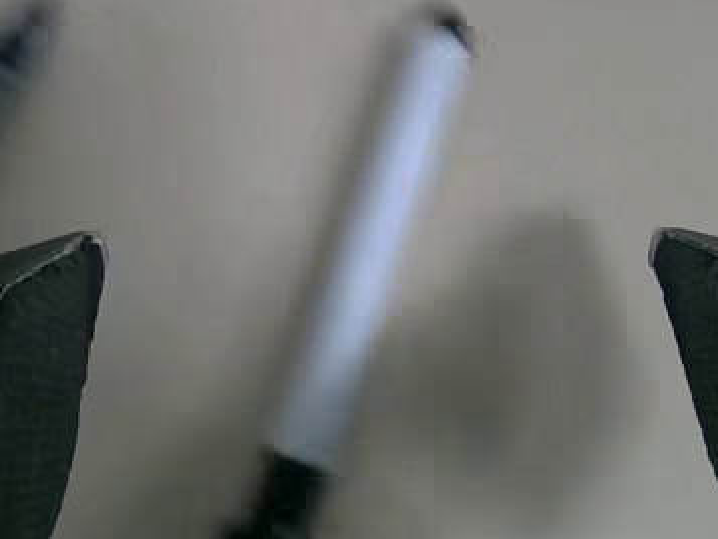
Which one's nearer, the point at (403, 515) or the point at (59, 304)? point at (59, 304)
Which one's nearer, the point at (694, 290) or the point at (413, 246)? point at (694, 290)
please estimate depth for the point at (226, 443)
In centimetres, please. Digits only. 11.5
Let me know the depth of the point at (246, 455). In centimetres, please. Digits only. 11.5
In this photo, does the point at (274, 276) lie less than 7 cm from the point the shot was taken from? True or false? false
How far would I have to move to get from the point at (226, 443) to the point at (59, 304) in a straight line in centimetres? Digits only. 3.9
